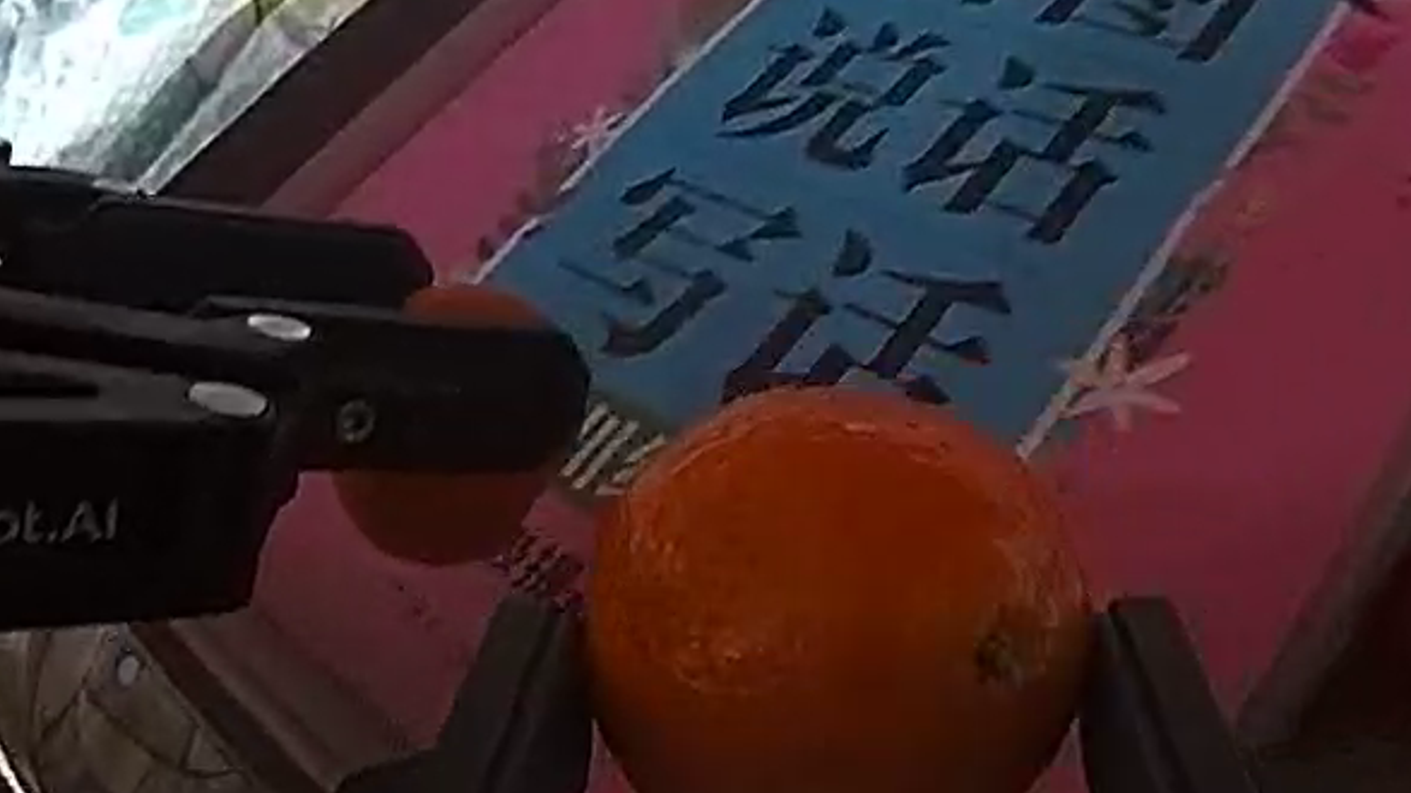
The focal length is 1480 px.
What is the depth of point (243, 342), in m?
0.14
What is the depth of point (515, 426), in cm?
18.7
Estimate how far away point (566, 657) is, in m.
0.11
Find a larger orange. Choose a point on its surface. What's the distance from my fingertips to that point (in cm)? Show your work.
Where the fingertips would meet: at (854, 664), depth ~ 12.9 cm
Larger orange: at (837, 597), depth ~ 10.2 cm
Forward = object depth - fingertip depth = 10.2 - 12.9 = -2.7 cm
Right of the fingertips ~ -0.1 cm
Down from the fingertips ~ -1.3 cm
Total distance = sqrt(forward**2 + right**2 + down**2) = sqrt((-2.7)**2 + (-0.1)**2 + (-1.3)**2) = 3.0 cm
